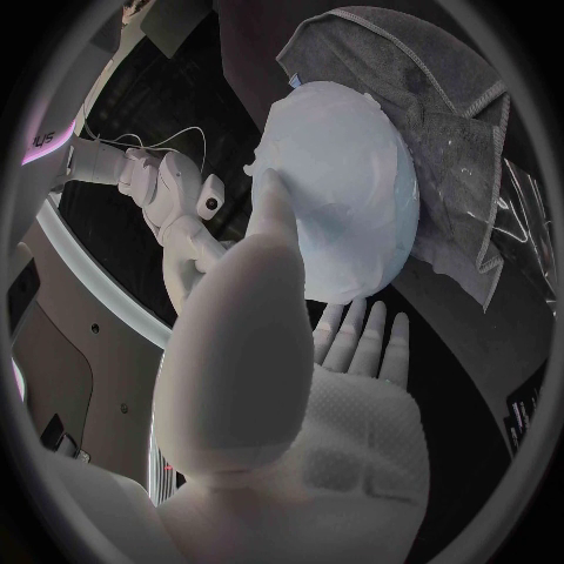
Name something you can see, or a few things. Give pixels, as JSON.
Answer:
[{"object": "white sheet mask", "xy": [341, 194]}, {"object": "grey cloth", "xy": [460, 141]}]

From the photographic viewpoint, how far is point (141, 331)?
1129 millimetres

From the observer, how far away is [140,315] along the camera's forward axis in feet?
3.920
